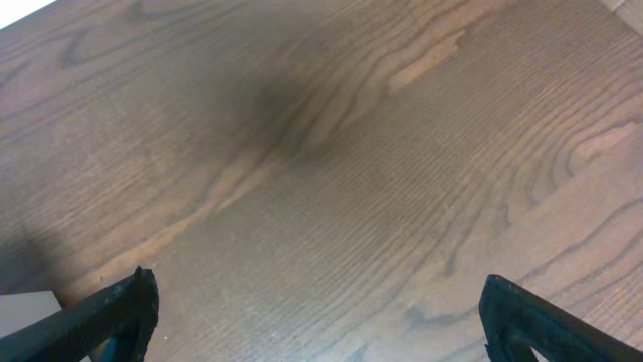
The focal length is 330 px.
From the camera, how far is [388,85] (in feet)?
1.185

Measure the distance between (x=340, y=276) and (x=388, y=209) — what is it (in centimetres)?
8.0

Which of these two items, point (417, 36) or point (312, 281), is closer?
point (312, 281)

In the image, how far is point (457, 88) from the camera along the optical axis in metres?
0.359

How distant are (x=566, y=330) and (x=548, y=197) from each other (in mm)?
317

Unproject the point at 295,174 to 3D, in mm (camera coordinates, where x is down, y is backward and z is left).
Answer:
(-5, -335, 23)

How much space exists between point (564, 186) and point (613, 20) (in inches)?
8.71

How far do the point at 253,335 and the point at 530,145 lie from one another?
0.336 metres

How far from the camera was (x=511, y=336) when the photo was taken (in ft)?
0.268

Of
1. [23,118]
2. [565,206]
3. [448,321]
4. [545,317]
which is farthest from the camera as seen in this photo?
[23,118]

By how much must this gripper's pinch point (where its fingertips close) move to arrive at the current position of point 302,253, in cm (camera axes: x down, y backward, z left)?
(3.6, -21.9, 1.5)

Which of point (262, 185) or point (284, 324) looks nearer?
point (284, 324)

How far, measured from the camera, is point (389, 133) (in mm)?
346

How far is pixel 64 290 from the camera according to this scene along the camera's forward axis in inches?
12.19

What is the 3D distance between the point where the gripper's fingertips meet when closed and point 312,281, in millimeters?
221

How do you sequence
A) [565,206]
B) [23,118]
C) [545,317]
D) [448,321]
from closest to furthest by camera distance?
[545,317]
[448,321]
[565,206]
[23,118]

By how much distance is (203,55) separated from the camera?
377mm

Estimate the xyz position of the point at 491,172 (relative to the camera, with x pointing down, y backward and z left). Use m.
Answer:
(-0.007, -0.332, -0.177)

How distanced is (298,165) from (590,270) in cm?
29.7

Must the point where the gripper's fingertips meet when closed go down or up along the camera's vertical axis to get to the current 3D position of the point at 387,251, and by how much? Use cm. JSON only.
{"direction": "down", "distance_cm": 3.4}

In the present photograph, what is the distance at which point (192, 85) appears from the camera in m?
0.366

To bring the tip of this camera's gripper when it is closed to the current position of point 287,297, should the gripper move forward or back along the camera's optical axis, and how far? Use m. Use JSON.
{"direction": "forward", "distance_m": 0.209}

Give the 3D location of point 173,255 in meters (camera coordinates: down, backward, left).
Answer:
(0.074, -0.316, 0.141)

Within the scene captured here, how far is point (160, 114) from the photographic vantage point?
35.8 centimetres

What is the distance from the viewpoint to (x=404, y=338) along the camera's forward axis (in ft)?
0.958

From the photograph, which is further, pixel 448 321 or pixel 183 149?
pixel 183 149

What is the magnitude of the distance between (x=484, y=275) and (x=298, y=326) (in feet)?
0.591
